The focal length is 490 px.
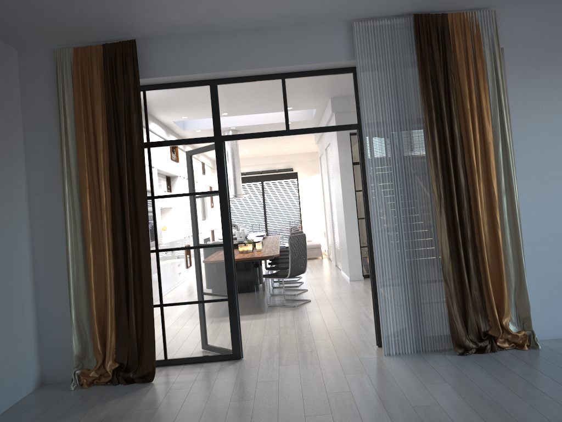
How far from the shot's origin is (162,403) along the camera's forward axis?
371 centimetres

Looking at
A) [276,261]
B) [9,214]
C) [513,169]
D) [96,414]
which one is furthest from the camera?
[276,261]

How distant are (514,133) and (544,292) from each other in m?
1.47

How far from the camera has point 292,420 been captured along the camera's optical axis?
126 inches

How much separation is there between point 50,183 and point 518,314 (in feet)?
14.5

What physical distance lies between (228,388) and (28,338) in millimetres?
1855

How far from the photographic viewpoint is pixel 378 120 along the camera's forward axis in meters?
4.46

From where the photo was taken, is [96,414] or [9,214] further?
[9,214]

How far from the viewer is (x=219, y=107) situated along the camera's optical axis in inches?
185

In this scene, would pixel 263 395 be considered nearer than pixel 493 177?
Yes

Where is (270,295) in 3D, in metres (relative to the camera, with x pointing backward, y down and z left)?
(-8.07, 1.61, 0.18)

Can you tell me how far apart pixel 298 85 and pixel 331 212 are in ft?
22.0

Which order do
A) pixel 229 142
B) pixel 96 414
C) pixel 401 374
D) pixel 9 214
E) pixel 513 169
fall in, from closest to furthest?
pixel 96 414 → pixel 401 374 → pixel 9 214 → pixel 513 169 → pixel 229 142

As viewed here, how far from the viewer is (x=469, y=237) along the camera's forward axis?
4330 mm

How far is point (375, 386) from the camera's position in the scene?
3.66 m

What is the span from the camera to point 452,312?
4.19m

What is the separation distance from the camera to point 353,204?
8855 millimetres

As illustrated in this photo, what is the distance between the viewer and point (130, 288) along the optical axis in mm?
4280

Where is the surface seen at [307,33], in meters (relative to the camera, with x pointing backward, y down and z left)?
(-4.51, -1.52, -0.24)

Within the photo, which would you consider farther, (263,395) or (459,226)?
(459,226)

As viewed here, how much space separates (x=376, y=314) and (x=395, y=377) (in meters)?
0.88

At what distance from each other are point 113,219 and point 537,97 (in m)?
4.03

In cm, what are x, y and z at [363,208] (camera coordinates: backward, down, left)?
(-905, 19, -153)
